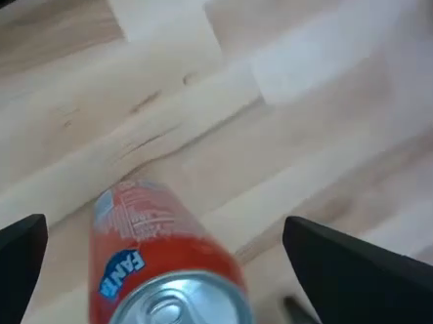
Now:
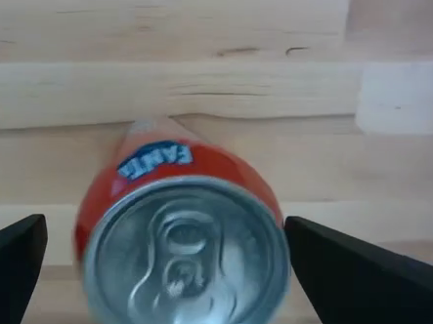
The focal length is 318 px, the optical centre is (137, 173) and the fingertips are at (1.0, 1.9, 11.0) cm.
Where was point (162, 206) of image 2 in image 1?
[140, 304]
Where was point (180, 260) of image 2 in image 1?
out of view
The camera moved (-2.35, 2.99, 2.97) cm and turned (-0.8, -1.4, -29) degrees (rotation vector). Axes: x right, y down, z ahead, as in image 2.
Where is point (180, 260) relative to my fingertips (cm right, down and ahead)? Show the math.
Same point in image 1: out of view, so can't triangulate
Estimated depth ≈ 9.2 cm
Right of the camera = (x - centre x) * depth / focal length = (180 - 137) * 9.2 / 318 = 1.2 cm
Down from the camera = (y - centre y) * depth / focal length = (260 - 173) * 9.2 / 318 = 2.5 cm
Offset = (right, down, depth) - fingertips = (1.2, 2.5, 9.2) - (1.0, 1.9, 11.0) = (0.2, 0.6, -1.8) cm
Would closing now pinch that exact spot? yes
